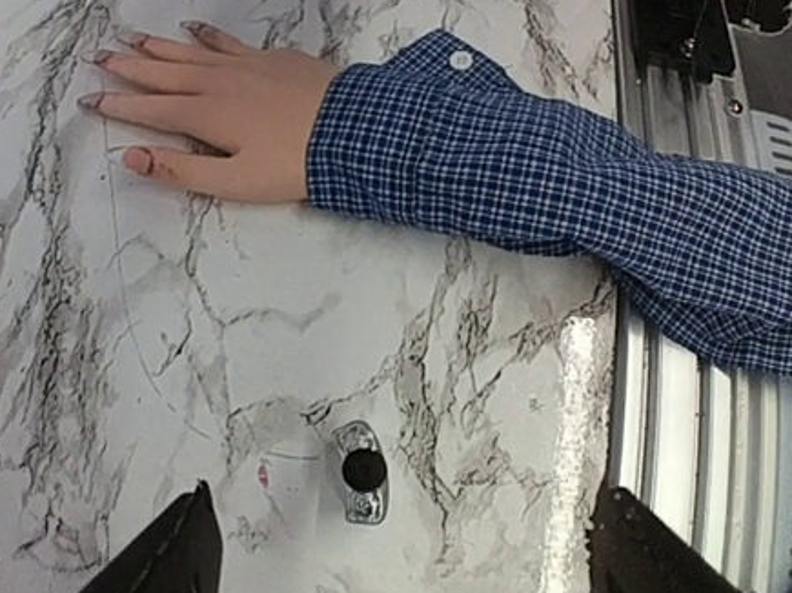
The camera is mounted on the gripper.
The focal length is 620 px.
Prompt: fingertips—the round dark cap at (363,468) distance? Reply in plain English.
Response: 4.4 inches in a straight line.

